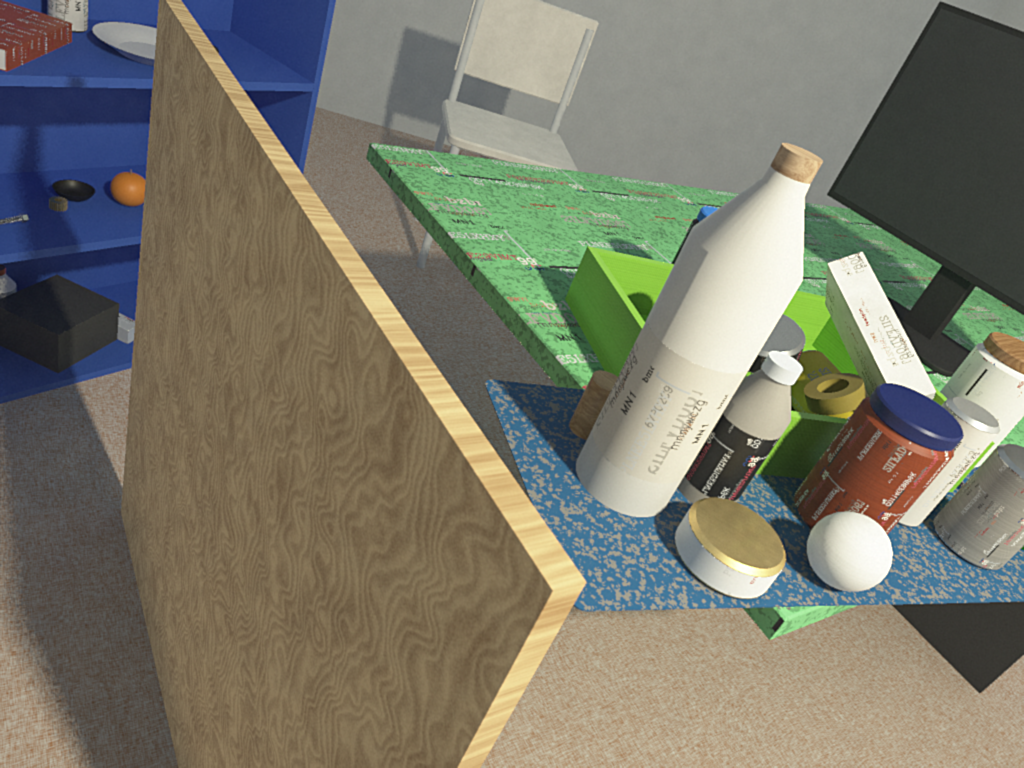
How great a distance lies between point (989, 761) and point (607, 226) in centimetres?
141.1

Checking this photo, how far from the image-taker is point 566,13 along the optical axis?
254.5 centimetres

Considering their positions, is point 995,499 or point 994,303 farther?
point 994,303

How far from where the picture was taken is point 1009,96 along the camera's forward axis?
1.141 meters

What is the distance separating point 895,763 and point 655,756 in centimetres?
54.6

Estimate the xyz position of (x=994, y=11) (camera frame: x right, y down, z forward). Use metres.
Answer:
(2.313, -1.786, 3.685)

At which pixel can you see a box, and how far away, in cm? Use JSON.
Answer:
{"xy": [871, 328], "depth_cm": 80.5}

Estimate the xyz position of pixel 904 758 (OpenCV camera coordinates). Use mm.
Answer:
(793, 757, 1554)

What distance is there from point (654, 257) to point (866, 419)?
0.568 metres

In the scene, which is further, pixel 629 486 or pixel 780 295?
pixel 629 486

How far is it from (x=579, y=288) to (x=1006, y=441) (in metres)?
0.642

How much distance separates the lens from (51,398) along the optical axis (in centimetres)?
158.1

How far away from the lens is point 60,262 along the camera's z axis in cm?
178.5

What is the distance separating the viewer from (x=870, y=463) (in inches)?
26.27

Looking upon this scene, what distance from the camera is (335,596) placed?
0.570 m

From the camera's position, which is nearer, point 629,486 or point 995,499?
point 629,486

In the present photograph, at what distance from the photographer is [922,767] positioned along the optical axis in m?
1.550

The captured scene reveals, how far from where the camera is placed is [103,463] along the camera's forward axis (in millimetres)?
1490

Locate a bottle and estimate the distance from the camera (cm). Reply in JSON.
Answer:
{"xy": [744, 432], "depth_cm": 64.7}
